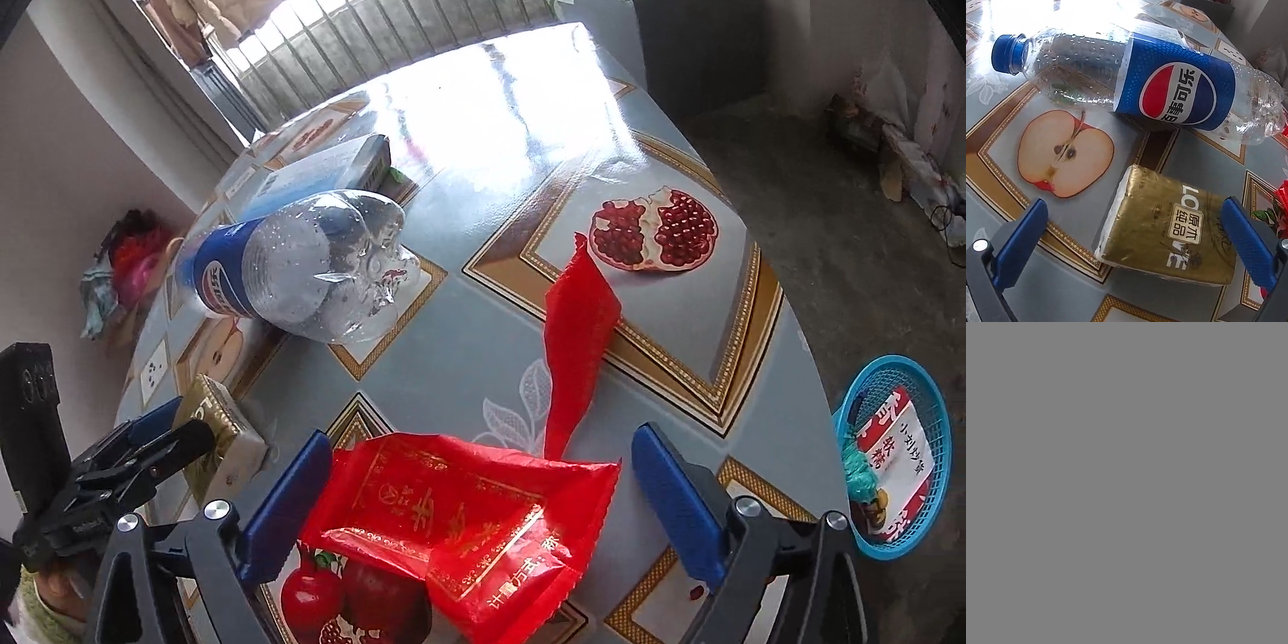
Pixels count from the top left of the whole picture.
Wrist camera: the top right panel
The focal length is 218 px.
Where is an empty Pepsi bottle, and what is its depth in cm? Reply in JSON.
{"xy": [1134, 86], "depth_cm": 13.1}
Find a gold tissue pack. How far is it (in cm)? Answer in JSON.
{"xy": [1169, 230], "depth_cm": 10.0}
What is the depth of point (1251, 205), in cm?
16.0
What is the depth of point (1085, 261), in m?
0.11
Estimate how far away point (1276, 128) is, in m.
0.16
